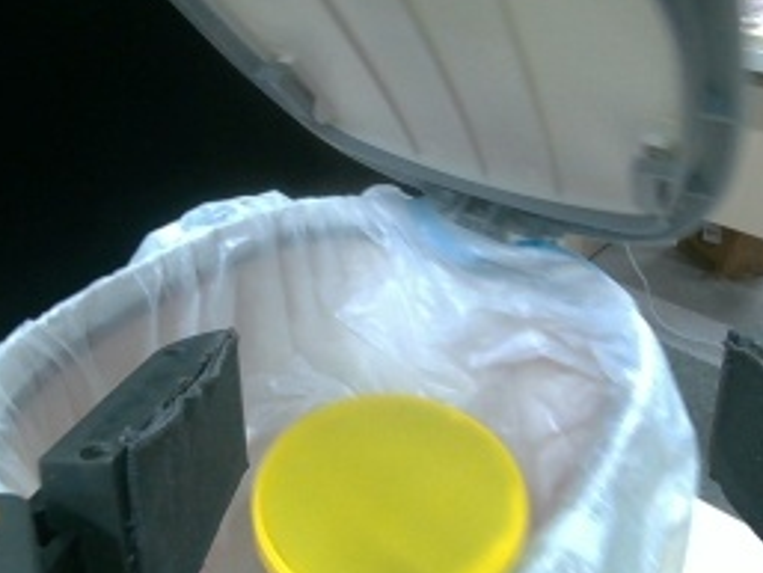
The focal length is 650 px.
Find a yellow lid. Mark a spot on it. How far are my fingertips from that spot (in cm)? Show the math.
Where the fingertips would meet: pixel (468, 366), depth ≈ 11.2 cm
Yellow lid: pixel (390, 518), depth ≈ 16.3 cm
Forward = object depth - fingertip depth = 16.3 - 11.2 = 5.1 cm
Right of the fingertips ≈ -1.5 cm
Down from the fingertips ≈ 4.2 cm
Total distance = √(forward² + right² + down²) = √(5.1² + (-1.5)² + 4.2²) = 6.8 cm
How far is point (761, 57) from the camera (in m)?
1.221
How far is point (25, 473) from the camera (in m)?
0.196
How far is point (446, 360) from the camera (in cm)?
28.7
